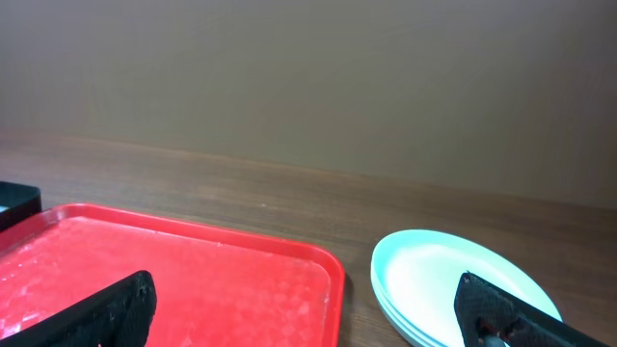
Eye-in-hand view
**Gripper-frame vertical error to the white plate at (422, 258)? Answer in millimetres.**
The up/down move of the end effector in its own frame that lines it up with the white plate at (422, 258) is 187 mm down.

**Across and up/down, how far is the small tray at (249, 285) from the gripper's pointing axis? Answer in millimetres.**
In the end effector's frame, pointing the fingers straight at the small tray at (249, 285) calls for a shift of 63 mm left and 182 mm down.

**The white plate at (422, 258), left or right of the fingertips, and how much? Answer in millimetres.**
The side-to-side move that centers the gripper on the white plate at (422, 258) is 144 mm right.

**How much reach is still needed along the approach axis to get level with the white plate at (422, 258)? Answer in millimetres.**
The approach depth from the fingertips to the white plate at (422, 258) is about 237 mm.

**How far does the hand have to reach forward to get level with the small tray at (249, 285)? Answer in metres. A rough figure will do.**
Moving straight along its axis, the tool tip reaches the level of the small tray at (249, 285) after 0.18 m.

